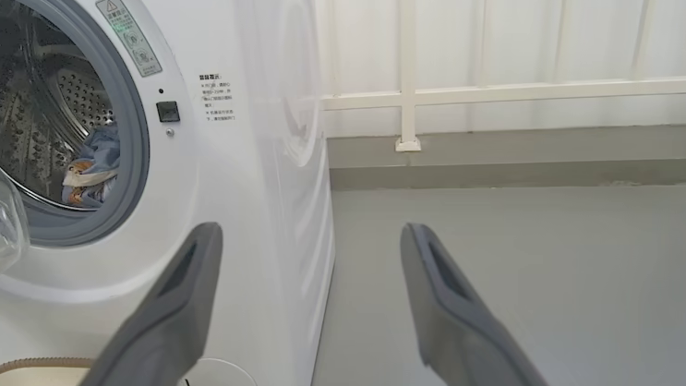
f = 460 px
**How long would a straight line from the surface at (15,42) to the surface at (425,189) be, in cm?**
95.4 cm

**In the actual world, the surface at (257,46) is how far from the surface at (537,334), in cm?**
61.4 cm

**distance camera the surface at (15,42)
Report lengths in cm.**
62.9 cm

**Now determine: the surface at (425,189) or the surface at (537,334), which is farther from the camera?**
the surface at (425,189)

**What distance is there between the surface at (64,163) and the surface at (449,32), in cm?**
93.0 cm

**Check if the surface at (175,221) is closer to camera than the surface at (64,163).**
yep

